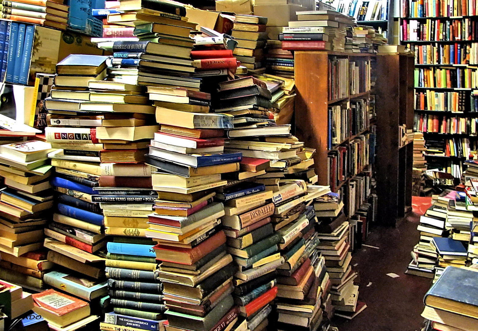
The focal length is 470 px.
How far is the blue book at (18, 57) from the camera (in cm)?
282.2
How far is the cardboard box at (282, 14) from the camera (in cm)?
360.7
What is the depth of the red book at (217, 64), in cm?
233.8
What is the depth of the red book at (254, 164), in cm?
225.2
